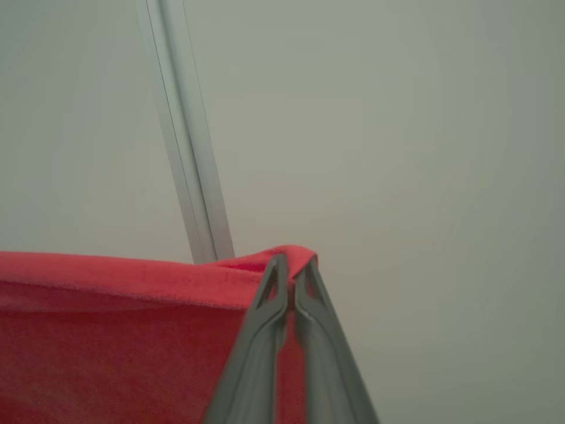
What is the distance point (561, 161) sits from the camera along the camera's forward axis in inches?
14.83

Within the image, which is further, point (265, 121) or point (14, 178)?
point (14, 178)

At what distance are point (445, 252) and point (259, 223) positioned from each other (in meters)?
0.27

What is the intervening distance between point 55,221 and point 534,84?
74.2 cm

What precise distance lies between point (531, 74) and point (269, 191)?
0.38 m

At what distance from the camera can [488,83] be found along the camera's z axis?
384mm

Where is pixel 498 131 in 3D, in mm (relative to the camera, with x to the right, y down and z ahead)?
(286, -107, 386)

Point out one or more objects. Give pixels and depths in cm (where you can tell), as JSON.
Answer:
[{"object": "red garment", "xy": [56, 330]}, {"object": "metal strip", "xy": [185, 136], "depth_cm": 45.0}]

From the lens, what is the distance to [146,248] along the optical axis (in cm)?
47.1

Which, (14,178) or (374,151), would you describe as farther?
(14,178)

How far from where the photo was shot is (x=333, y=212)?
0.43m

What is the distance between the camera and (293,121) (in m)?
0.42

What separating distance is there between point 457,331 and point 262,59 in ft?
1.58

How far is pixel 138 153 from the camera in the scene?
18.13 inches

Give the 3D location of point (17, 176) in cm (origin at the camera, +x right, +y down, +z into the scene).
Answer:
(-45.1, -6.1, 49.4)

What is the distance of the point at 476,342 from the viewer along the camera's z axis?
1.339 feet

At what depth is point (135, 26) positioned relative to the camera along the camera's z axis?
0.44 m
